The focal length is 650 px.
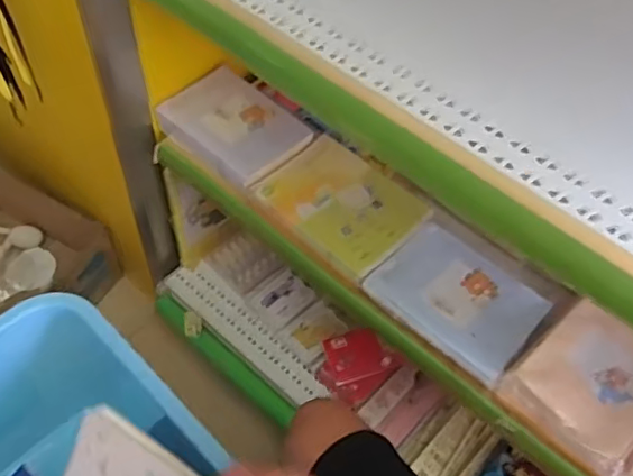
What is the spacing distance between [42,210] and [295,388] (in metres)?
0.68

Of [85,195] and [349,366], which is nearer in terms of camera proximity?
[349,366]

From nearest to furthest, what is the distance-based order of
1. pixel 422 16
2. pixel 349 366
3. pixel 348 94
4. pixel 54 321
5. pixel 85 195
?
1. pixel 348 94
2. pixel 54 321
3. pixel 422 16
4. pixel 349 366
5. pixel 85 195

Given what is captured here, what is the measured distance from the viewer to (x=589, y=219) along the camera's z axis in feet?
1.60

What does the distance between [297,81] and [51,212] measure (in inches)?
35.55

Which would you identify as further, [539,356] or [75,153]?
[75,153]

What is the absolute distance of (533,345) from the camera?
0.68m

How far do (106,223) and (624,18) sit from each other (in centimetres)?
88.0

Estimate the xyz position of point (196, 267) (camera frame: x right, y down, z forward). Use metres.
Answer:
(-0.206, 0.051, 1.117)

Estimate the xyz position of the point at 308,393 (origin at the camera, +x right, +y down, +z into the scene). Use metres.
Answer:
(-0.013, 0.241, 1.005)

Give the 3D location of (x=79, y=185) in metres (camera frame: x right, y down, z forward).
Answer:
(-0.409, -0.090, 1.116)

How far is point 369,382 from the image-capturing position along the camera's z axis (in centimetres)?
97.3

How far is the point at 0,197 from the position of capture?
131.0 cm

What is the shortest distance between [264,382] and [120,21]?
575mm

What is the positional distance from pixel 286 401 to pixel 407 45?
1.851 feet

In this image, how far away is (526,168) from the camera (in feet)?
1.68

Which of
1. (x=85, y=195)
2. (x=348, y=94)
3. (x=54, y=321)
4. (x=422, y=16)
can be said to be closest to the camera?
(x=348, y=94)

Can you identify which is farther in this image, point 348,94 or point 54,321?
point 54,321

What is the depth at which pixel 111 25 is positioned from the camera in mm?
724

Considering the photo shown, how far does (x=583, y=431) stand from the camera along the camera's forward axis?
25.45 inches

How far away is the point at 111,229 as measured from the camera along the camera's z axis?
3.826 ft

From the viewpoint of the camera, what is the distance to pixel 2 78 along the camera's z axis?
84.5 cm

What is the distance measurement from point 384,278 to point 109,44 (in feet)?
1.36
